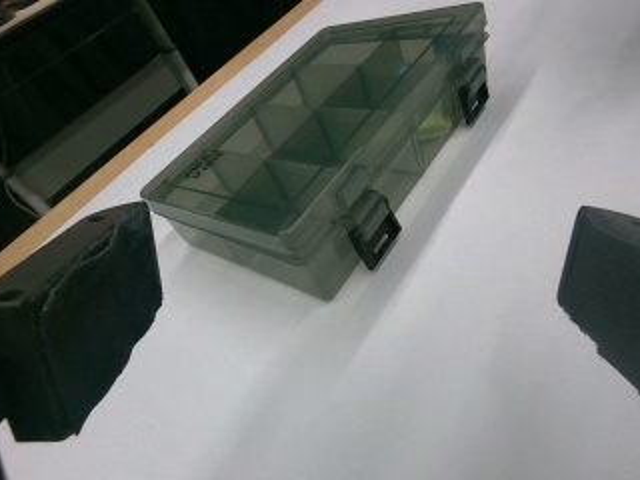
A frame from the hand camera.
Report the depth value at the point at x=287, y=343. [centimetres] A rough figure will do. Somewhere near 20 centimetres.
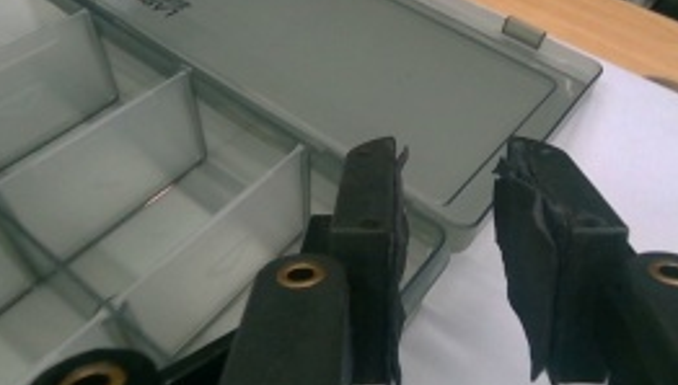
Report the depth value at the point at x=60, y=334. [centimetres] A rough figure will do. Somewhere near 17 centimetres.
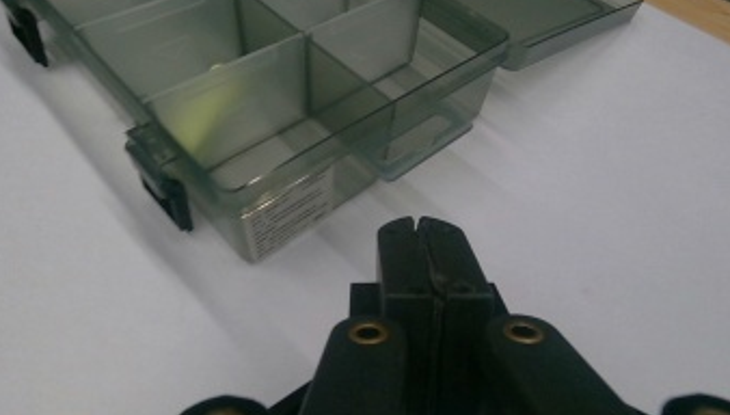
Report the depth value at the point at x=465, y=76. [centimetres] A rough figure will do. Somewhere near 18 centimetres.
